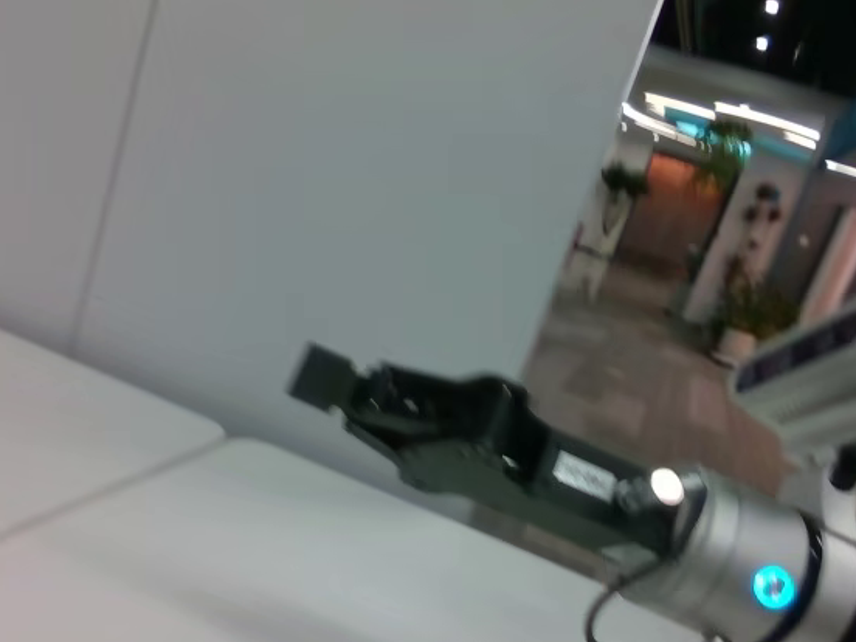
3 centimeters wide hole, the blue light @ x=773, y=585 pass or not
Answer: Yes
